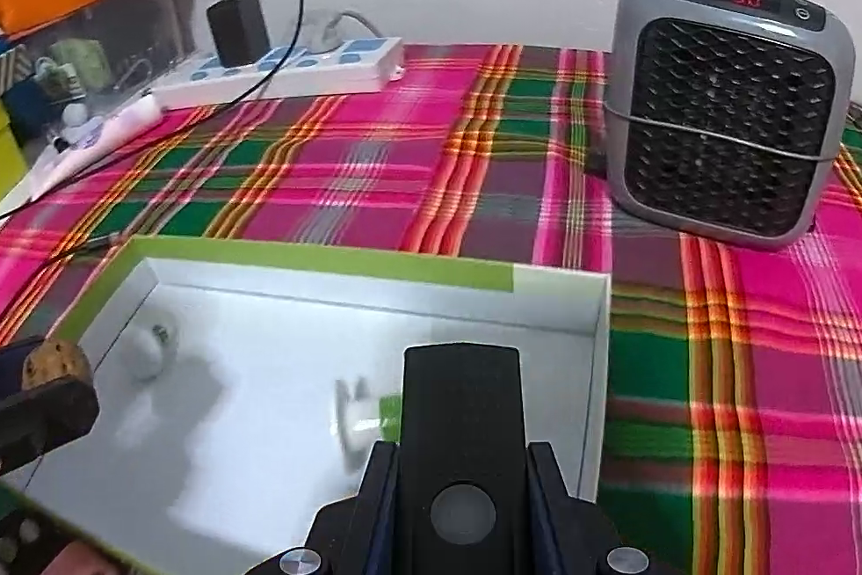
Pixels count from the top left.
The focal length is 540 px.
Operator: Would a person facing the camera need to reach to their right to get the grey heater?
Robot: No
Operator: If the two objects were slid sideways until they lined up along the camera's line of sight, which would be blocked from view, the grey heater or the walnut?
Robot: The grey heater
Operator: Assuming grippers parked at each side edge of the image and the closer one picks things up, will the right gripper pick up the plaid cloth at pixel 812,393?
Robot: Yes
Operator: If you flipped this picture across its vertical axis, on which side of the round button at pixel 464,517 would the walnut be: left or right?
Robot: Right
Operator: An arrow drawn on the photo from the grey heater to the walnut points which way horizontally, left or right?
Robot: Left
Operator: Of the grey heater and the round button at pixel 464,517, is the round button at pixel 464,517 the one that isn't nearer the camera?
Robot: No
